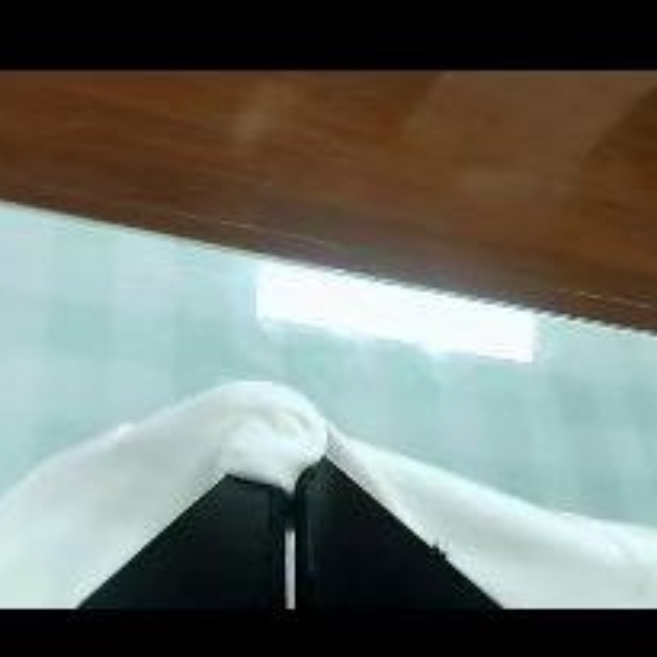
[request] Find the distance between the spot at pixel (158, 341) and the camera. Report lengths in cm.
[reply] ~47.0 centimeters
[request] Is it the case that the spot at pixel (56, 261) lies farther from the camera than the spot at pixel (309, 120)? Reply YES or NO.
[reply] NO
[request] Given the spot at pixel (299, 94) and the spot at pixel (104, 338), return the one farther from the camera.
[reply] The spot at pixel (299, 94)
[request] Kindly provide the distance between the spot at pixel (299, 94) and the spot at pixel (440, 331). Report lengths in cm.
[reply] ~23.2 centimeters
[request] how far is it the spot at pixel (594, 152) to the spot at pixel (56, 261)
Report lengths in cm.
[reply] ~56.0 centimeters
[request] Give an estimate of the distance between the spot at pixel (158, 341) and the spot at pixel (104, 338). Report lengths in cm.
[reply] ~3.3 centimeters
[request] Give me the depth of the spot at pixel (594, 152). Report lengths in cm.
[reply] ~79.3 centimeters
